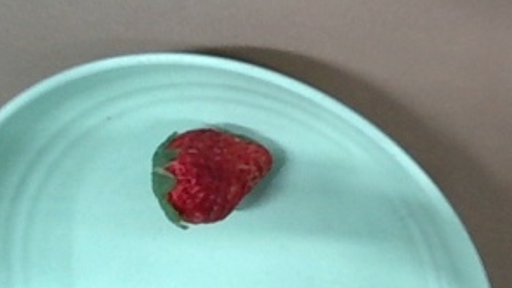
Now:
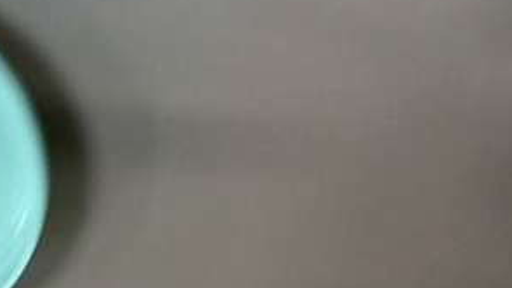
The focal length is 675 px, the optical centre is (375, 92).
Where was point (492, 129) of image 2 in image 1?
out of view
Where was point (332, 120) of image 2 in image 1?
out of view
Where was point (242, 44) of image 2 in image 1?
out of view
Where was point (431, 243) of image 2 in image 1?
out of view
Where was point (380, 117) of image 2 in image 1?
out of view
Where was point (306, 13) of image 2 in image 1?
out of view
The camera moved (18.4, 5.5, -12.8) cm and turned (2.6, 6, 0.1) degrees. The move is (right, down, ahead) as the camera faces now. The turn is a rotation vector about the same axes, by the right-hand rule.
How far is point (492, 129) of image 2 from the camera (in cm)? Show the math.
Same point in image 1: out of view, so can't triangulate
Estimated depth ≈ 35.3 cm
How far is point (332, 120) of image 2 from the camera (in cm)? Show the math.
Same point in image 1: out of view, so can't triangulate
Estimated depth ≈ 35.4 cm
